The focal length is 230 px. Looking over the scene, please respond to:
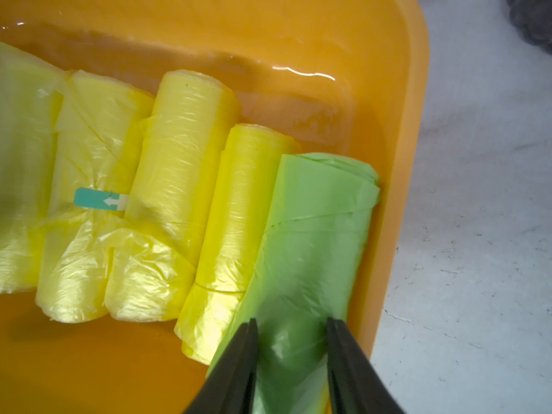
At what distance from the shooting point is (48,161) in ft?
0.483

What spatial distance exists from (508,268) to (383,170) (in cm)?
12.6

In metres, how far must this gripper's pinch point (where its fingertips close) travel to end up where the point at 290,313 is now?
0.007

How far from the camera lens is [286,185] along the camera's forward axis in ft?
0.366

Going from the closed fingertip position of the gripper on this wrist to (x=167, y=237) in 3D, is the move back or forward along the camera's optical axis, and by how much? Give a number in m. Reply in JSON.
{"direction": "forward", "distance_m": 0.041}

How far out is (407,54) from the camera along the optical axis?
10.1 centimetres

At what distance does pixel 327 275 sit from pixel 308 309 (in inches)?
0.61

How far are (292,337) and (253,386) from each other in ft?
0.069

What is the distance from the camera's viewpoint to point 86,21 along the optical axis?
7.75 inches

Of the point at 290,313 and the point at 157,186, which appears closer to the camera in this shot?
the point at 290,313

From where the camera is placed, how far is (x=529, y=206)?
0.483 ft

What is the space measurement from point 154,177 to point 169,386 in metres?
0.123

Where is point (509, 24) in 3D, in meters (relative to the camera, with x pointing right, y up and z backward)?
(0.167, 0.121, -0.152)

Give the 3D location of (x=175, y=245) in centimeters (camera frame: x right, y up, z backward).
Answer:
(-5.7, -2.1, -13.7)

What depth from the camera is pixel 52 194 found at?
14.5cm

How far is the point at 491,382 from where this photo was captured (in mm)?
148

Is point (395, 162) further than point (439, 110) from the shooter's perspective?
No

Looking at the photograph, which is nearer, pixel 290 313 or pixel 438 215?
pixel 290 313

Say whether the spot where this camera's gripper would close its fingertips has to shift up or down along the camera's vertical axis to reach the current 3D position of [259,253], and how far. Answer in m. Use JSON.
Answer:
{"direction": "up", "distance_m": 0.027}

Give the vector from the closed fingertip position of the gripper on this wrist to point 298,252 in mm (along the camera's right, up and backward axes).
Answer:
(4, 30, -8)

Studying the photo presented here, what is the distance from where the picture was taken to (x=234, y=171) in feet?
0.420

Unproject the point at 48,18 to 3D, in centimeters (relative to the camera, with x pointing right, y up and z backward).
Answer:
(-19.1, 14.8, -20.5)

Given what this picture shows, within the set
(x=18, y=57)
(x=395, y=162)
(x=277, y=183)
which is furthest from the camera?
(x=18, y=57)

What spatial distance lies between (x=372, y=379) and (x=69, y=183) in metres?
0.173

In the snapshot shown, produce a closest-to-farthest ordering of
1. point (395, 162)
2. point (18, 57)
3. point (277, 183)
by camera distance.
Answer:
point (395, 162) < point (277, 183) < point (18, 57)

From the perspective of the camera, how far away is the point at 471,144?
0.154 meters

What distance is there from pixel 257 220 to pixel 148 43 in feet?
0.570
